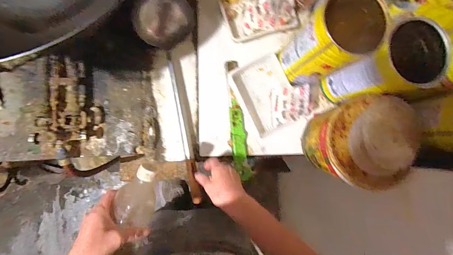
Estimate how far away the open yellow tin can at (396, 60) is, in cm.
50.9
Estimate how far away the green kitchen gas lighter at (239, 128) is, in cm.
58.5
